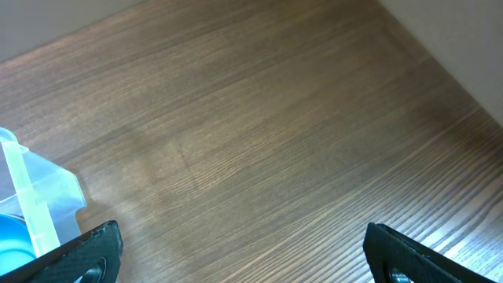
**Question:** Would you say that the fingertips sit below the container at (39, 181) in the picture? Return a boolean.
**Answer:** true

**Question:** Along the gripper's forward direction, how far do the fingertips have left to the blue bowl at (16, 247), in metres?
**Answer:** 0.149 m

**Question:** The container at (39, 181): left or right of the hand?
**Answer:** left

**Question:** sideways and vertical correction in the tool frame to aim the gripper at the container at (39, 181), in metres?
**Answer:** 0.241 m left, then 0.092 m down

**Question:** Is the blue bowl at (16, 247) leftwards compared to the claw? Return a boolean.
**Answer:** true

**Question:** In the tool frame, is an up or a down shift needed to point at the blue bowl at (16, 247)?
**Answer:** down

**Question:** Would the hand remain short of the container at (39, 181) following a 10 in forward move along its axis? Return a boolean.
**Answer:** false

